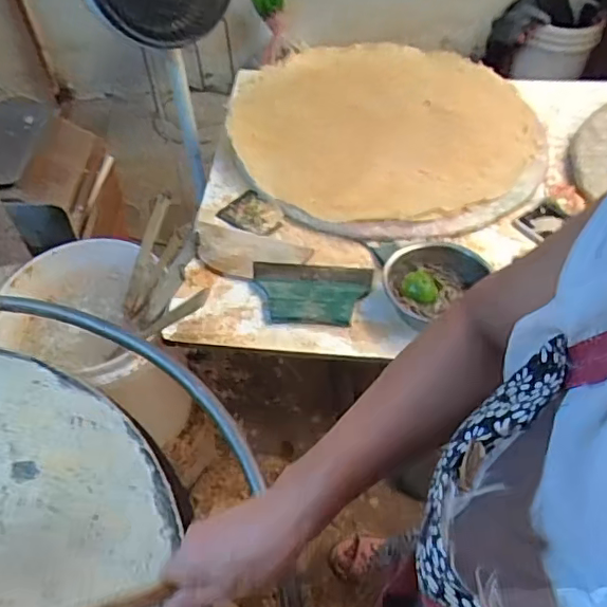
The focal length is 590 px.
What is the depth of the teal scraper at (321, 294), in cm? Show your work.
Edge pixels: (253, 280), (371, 287)
Physical size ≈ 18.7 cm
Apparent size = √((371 − 253)² + (287 − 280)²) = 118 px
Distance = focal length × physical size / apparent size = 590 × 18.7 / 118 = 93.5 cm
